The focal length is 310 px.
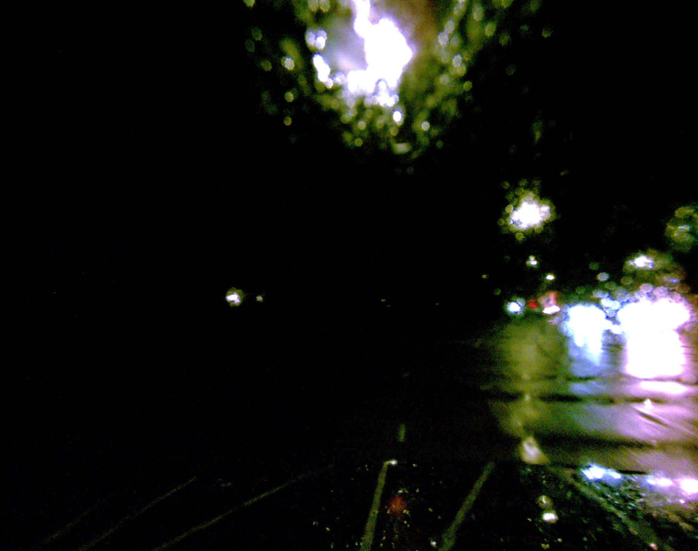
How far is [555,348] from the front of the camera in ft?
30.3

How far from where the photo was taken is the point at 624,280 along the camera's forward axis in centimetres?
5740

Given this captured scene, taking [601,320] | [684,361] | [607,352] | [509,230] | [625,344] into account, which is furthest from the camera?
[509,230]

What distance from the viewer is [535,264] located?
32.7m

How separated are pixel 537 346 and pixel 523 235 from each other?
89.3 ft

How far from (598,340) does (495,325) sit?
8.63m

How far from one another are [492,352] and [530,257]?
2862 cm

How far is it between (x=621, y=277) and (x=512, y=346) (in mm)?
75463

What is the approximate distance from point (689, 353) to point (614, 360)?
11.2 ft

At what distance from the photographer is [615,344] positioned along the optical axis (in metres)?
9.48

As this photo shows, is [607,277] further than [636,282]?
No

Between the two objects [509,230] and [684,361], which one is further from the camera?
[509,230]

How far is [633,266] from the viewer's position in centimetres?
5655

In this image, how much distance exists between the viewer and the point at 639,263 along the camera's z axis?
5568 cm

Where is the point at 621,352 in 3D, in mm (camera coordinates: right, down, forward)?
(9311, 2352, 8100)

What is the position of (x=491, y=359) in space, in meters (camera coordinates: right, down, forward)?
(4.76, 2.37, 8.04)

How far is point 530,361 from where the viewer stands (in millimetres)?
7532

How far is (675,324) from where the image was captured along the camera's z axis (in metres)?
13.4

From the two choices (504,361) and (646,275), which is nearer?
(504,361)

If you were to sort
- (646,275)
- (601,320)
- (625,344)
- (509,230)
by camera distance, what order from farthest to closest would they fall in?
(646,275), (509,230), (601,320), (625,344)

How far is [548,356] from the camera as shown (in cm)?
801

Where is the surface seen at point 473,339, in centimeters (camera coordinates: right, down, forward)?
(646, 275, 1249)

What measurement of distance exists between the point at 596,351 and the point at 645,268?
74.8 meters
